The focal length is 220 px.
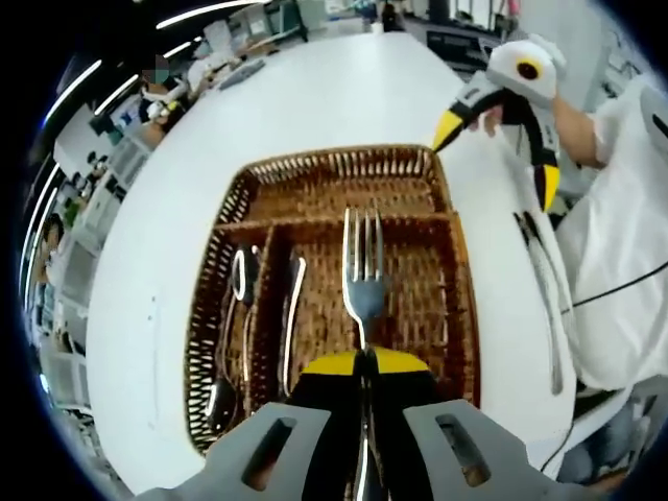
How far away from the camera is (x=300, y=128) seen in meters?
0.344

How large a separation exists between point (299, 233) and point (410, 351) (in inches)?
6.02

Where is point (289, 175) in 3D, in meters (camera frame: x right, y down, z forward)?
(-0.086, -0.107, 0.268)

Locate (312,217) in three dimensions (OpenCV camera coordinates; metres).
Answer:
(-0.039, -0.036, 0.197)

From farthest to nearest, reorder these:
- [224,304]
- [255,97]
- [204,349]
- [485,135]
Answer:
[255,97] → [485,135] → [224,304] → [204,349]

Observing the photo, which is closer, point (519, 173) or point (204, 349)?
point (204, 349)

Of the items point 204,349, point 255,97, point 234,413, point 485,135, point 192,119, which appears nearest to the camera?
point 234,413

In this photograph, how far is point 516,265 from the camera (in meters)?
0.196

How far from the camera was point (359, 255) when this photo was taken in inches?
5.64

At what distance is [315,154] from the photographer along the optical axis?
239 mm

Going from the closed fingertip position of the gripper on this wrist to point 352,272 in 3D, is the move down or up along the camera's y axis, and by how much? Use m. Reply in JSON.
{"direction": "up", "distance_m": 0.041}

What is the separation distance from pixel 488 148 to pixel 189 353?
18.70 inches

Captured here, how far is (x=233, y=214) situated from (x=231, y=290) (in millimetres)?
95

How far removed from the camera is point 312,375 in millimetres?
81

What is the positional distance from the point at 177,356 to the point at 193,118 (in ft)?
2.870

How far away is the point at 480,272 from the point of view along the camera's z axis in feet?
0.657

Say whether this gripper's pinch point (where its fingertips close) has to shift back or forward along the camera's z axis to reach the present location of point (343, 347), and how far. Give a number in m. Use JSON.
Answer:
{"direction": "forward", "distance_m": 0.061}

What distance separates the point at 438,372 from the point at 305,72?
31.97 inches

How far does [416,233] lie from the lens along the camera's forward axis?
200 millimetres

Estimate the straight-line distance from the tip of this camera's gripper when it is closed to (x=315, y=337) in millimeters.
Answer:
80

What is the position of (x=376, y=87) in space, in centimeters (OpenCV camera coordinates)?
(4.8, -38.3, 38.8)

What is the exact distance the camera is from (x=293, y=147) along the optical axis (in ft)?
1.050

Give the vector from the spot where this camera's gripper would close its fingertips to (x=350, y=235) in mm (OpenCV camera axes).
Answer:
(-1, -66, 31)

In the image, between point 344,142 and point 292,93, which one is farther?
point 292,93

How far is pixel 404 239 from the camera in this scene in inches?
8.29

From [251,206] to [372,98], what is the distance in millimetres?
319

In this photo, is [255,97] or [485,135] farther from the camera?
[255,97]
